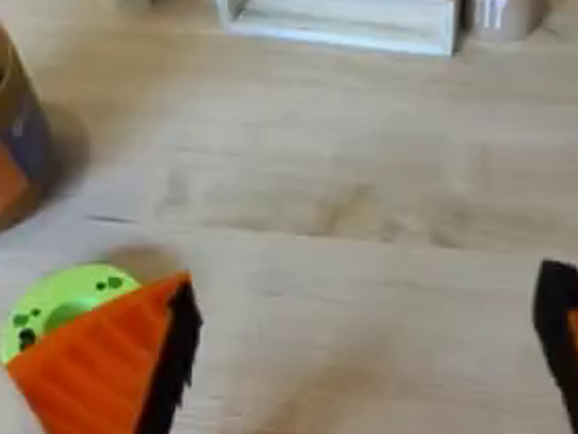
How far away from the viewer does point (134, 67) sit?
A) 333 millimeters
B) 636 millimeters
B
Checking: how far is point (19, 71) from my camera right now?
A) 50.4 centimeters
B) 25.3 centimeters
A
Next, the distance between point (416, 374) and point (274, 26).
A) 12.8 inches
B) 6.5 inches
A
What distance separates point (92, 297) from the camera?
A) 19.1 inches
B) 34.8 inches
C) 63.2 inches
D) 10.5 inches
A
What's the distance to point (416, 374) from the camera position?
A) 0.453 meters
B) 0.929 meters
A
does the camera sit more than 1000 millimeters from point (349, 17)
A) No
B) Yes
A
